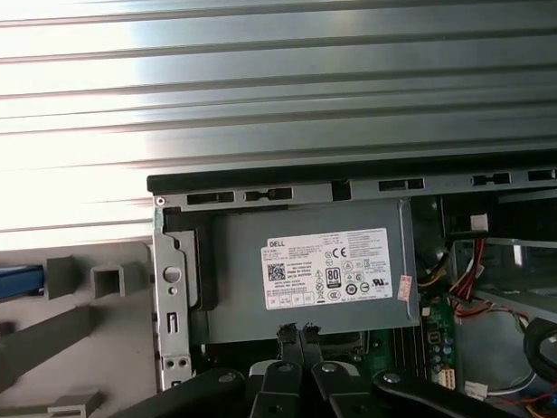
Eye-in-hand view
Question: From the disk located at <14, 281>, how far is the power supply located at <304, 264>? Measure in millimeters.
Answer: 242 millimeters

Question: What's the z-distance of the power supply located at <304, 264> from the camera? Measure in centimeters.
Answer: 21.5 centimeters

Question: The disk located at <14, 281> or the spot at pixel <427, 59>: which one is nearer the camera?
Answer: the disk located at <14, 281>

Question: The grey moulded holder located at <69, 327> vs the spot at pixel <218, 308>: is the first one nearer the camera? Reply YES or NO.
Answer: NO

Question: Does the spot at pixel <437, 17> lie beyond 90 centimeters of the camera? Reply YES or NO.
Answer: NO

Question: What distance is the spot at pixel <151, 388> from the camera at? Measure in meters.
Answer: 0.353 meters

